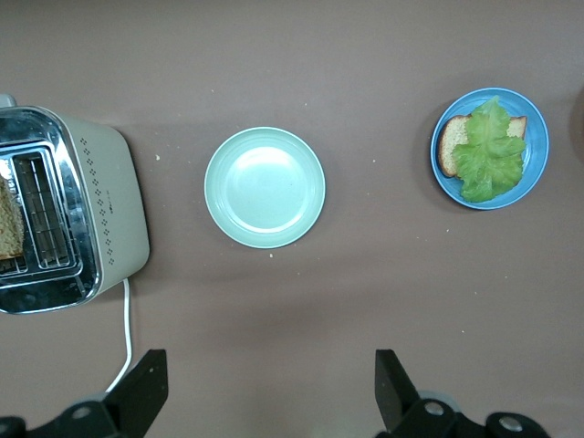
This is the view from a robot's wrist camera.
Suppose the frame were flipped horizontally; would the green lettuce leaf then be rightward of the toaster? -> No.
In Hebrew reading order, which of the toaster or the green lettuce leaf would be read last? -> The toaster.
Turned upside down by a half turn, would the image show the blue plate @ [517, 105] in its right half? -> No.
